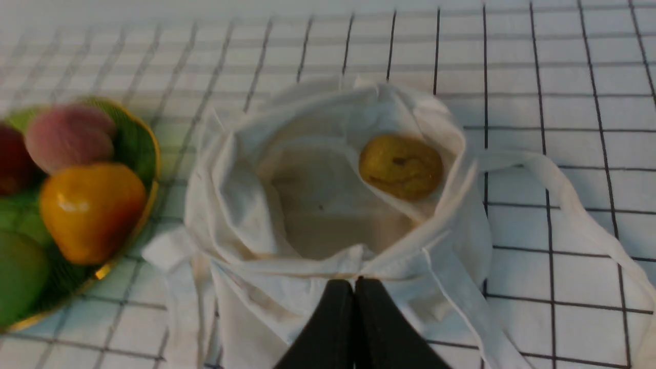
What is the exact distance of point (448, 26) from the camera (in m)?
0.531

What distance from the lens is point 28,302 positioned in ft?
1.227

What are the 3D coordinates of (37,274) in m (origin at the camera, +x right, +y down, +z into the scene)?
(-0.235, 0.069, 0.377)

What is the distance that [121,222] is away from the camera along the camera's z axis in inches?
15.42

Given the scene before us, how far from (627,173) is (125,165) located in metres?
0.460

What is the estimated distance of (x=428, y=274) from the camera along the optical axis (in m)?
0.315

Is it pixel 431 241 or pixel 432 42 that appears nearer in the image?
pixel 431 241

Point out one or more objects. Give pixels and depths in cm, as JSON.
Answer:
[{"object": "fruit", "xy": [401, 166], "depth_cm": 37.2}]

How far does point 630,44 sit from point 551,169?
7.67 inches

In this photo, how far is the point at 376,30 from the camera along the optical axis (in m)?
0.546

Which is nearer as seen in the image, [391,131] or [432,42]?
[391,131]

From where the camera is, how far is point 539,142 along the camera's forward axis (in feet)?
1.431

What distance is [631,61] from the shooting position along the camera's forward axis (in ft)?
1.536

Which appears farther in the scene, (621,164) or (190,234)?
(621,164)

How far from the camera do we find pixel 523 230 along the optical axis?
15.41 inches

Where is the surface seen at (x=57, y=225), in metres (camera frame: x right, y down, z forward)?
(-0.210, 0.028, 0.361)

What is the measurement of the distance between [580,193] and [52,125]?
0.454 m

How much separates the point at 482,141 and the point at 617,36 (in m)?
0.198
